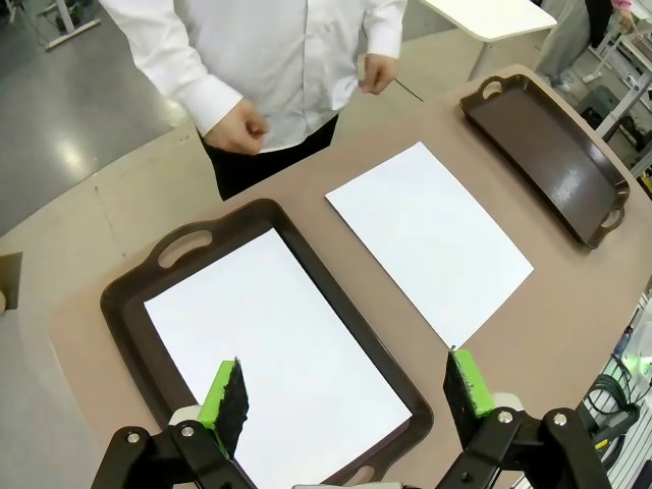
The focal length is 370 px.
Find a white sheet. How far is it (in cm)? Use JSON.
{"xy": [438, 243], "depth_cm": 54.3}
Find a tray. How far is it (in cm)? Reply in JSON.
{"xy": [526, 124], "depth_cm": 68.0}
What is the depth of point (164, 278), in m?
0.476
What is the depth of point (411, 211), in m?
0.561
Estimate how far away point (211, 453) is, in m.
0.083
